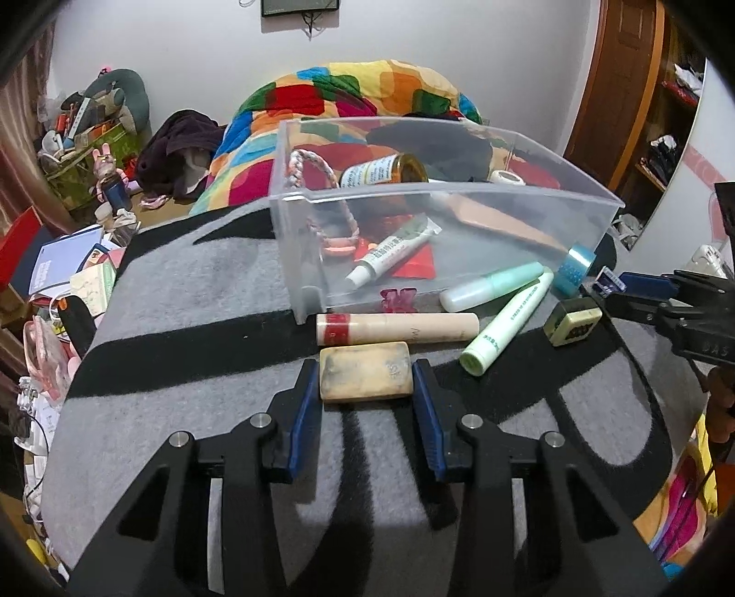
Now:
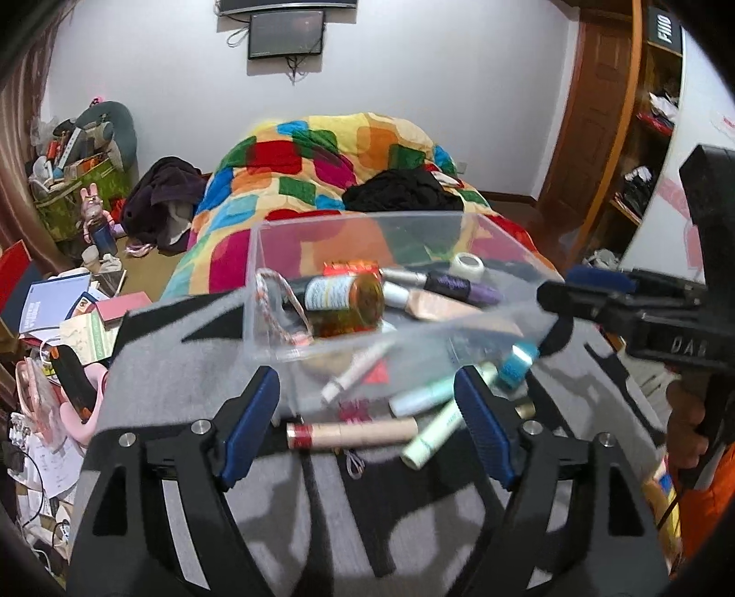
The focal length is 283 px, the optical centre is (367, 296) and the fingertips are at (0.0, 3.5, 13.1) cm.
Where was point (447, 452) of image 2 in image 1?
[510, 360]
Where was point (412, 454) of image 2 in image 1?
[475, 352]
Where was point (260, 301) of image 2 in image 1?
[290, 178]
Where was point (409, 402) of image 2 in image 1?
[465, 293]
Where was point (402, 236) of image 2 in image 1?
[437, 152]
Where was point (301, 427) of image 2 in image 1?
[335, 317]
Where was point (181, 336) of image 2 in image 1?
[193, 240]
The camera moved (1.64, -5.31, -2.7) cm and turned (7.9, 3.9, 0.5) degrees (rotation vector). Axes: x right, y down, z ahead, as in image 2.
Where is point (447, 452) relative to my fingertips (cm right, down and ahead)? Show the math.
In image 1: (510, 360)
Lens distortion: too large to triangulate
Depth ~ 16.5 cm
Right of the camera ~ 5.4 cm
Down from the camera ~ 10.6 cm
From the fingertips = (right, down, depth) - fingertips = (5.4, 10.6, 16.5) - (0.0, 3.5, 13.1) = (5.4, 7.1, 3.4) cm
Between the fingers? no
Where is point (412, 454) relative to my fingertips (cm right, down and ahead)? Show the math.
In image 1: (475, 352)
Lens distortion: too large to triangulate
Depth ~ 15.2 cm
Right of the camera ~ 2.7 cm
Down from the camera ~ 9.7 cm
From the fingertips = (right, down, depth) - fingertips = (2.7, 9.7, 15.2) - (0.0, 3.5, 13.1) = (2.7, 6.2, 2.1) cm
Between the fingers? no
